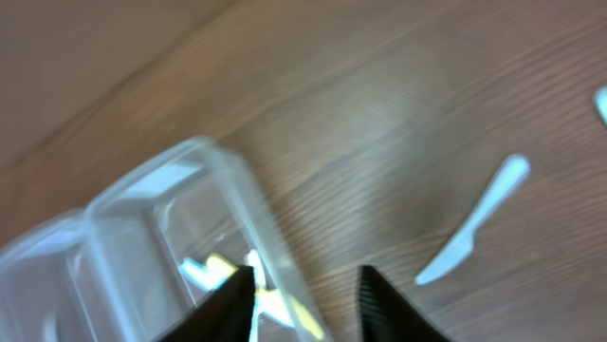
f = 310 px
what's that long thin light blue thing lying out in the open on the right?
it looks like a plastic knife.
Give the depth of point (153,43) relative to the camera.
45.1 cm
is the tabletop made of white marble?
no, it looks like brown wood
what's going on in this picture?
a gripper's dark fingertips are over a tabletop with a plastic container holding a few colorful items, and there's a pale blue piece of cutlery lying off to the side.
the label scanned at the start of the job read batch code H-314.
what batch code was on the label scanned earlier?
the batch code was H-314.
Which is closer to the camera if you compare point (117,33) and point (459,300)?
Point (459,300)
